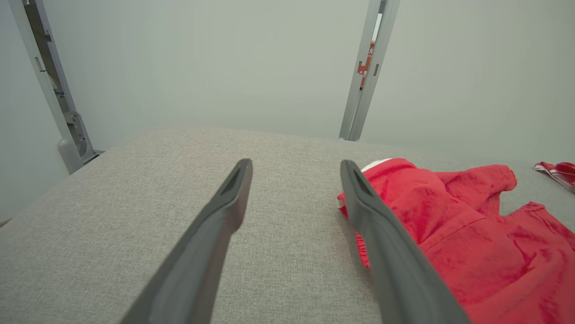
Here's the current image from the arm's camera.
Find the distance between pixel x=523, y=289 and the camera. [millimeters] Around 184 millimeters.
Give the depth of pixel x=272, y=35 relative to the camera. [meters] Maybe 0.640 meters.
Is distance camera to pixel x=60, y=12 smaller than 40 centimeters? No.
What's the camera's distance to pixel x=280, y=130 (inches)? The camera is 31.1 inches from pixel x=280, y=130.
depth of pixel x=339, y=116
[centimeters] About 75.5 centimeters from the camera.
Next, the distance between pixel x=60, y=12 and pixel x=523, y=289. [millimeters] Roughly 1156 millimeters.
